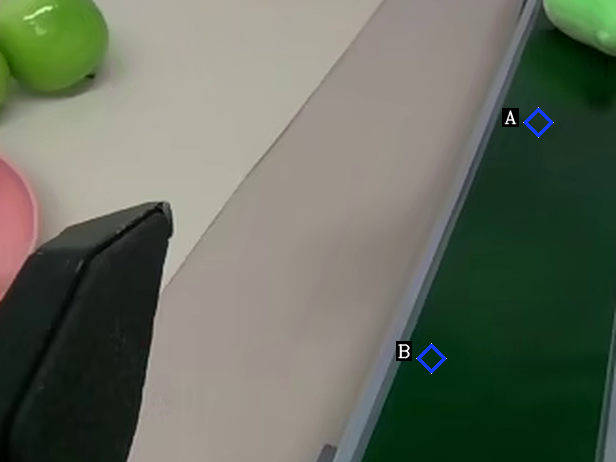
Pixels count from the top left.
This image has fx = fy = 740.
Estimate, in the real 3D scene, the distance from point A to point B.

6.9 in

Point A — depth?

15.8 in

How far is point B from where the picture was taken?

11.4 in

